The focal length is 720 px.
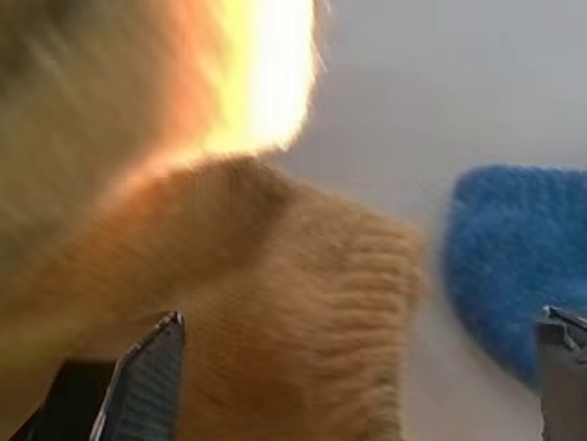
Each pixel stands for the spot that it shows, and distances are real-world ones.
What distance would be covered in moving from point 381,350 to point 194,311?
29 millimetres

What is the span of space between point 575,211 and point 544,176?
0.013 meters

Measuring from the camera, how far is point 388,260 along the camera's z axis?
4.73 inches

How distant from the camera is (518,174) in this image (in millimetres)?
196

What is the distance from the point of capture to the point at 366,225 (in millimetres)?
129

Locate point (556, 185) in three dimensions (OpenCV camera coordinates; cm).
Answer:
(7.2, -0.9, 19.6)

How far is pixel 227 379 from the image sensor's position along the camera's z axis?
4.17 inches

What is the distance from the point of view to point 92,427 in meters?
0.069

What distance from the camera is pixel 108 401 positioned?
0.071 metres

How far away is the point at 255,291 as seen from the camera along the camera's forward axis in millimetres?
115

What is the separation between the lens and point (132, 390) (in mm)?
75

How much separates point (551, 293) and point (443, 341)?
32mm

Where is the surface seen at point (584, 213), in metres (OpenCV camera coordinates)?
(0.077, -0.002, 0.192)

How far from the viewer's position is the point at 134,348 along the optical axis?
3.08 inches

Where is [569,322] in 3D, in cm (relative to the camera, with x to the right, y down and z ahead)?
(3.5, 1.3, 9.1)
